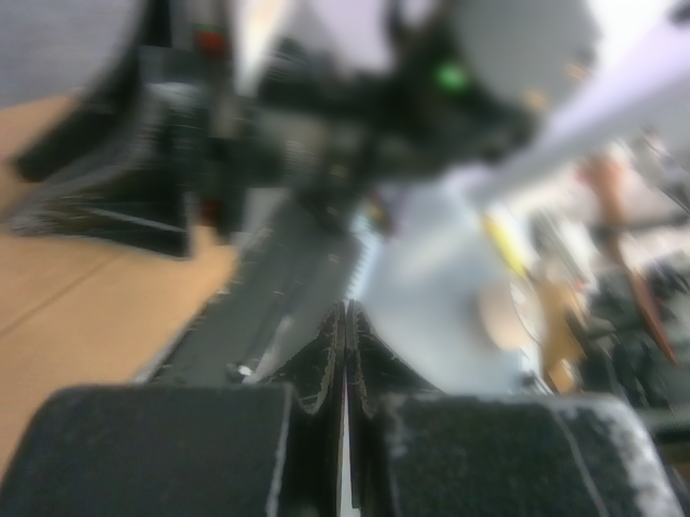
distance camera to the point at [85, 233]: 18.9 centimetres.
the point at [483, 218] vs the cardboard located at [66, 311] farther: The point at [483, 218].
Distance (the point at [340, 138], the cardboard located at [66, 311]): 14.8 centimetres.
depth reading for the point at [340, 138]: 18.1 centimetres.
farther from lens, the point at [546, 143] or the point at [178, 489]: The point at [546, 143].
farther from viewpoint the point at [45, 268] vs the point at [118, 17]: The point at [118, 17].
